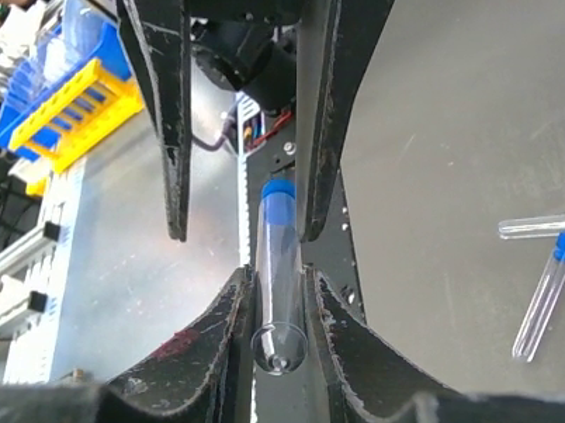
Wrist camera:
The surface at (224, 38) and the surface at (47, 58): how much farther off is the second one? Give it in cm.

From the viewpoint, the surface at (47, 58) is farther than the surface at (224, 38) by approximately 47.2cm.

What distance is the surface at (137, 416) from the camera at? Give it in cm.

The range from the camera to the surface at (137, 416) is 3.9cm.

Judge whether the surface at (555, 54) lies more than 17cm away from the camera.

yes

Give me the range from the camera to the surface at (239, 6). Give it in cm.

Relative to the camera, the surface at (239, 6) sits at a depth of 17.8cm.

